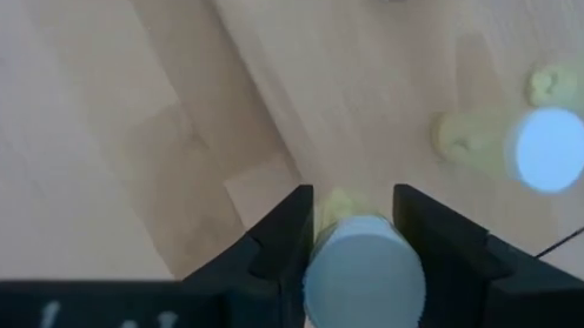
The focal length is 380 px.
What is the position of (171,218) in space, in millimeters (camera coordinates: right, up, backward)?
(-65, -29, -210)

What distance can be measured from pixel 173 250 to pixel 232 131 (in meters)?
0.073

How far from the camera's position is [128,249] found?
210 mm

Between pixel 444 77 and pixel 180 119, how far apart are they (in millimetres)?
134

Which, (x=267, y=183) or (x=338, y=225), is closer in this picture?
(x=338, y=225)

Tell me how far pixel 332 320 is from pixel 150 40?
0.567 feet

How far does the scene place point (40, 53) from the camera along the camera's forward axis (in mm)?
192

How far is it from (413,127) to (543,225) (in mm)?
84

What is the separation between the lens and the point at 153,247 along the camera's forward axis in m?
0.212

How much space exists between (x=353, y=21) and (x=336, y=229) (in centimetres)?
11.1

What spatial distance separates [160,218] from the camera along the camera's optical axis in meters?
0.210

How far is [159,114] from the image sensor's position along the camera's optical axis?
202mm

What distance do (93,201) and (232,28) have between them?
12.0 cm

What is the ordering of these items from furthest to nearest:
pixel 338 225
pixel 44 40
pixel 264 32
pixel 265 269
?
pixel 44 40, pixel 264 32, pixel 338 225, pixel 265 269

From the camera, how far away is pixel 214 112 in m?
0.205

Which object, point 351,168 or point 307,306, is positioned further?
point 351,168

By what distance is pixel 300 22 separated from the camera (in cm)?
15.9

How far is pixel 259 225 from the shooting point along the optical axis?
82 mm

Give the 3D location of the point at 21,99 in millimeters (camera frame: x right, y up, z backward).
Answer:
(-136, 33, -194)

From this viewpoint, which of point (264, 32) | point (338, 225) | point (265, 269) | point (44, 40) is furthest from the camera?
point (44, 40)

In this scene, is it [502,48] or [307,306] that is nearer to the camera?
[307,306]

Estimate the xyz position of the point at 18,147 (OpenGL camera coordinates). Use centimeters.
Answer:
(-13.9, 0.9, -19.7)

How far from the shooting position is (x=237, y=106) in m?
0.206
